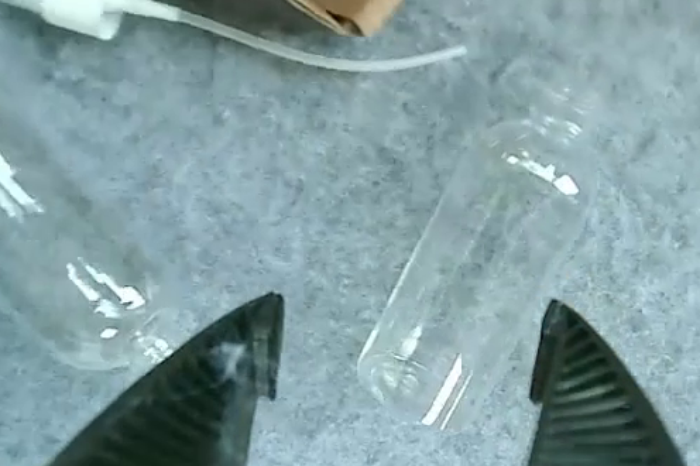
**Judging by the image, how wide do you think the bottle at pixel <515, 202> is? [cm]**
4.8

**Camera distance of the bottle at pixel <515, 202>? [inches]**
8.4

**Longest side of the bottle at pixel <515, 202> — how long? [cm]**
12.7

